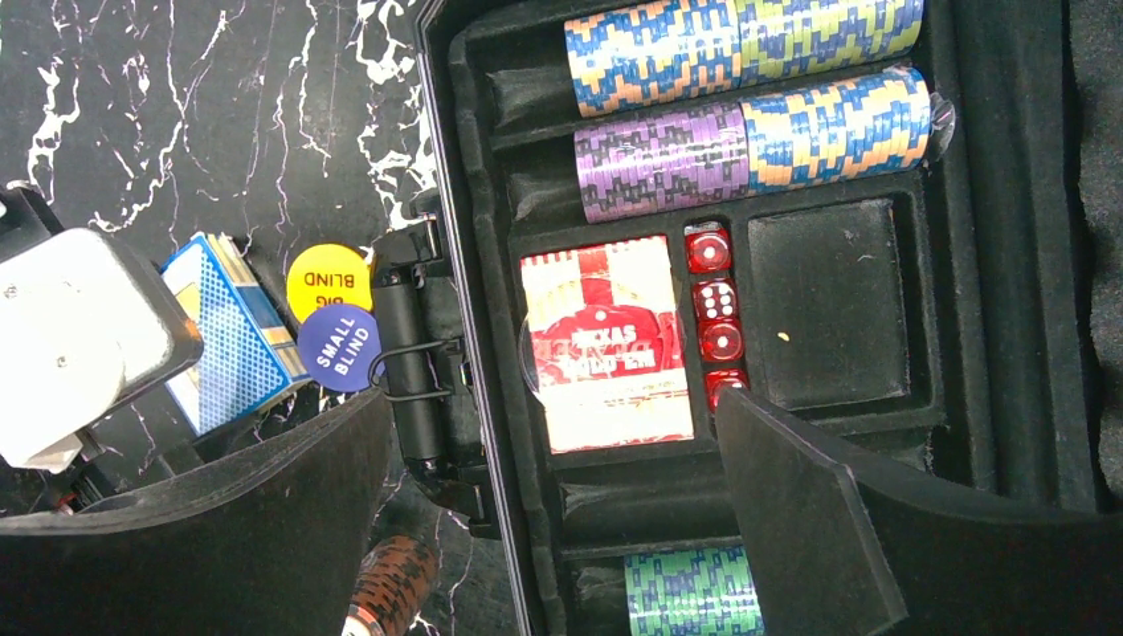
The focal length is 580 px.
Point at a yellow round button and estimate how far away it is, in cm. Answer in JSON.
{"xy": [329, 272], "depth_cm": 30.0}
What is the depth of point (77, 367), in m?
0.143
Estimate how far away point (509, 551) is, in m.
0.253
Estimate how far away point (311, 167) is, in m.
0.298
